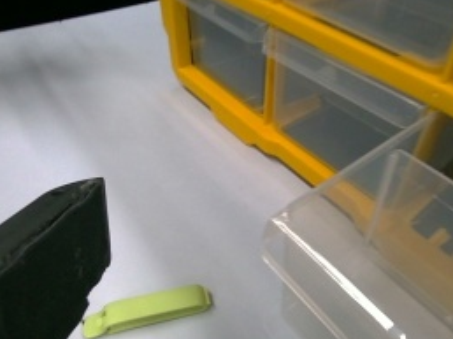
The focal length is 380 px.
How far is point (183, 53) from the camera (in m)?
0.36
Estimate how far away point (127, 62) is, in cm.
42.8
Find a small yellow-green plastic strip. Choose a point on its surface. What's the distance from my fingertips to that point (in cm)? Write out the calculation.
Where the fingertips would meet: pixel (286, 183), depth ≈ 11.2 cm
Small yellow-green plastic strip: pixel (139, 311), depth ≈ 20.4 cm
Ahead = object depth - fingertip depth = 20.4 - 11.2 = 9.2 cm
Right of the fingertips ≈ -7.1 cm
Down from the fingertips ≈ 7.4 cm
Total distance = √(ahead² + right² + down²) = √(9.2² + (-7.1)² + 7.4²) = 13.8 cm
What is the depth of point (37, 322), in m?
0.06
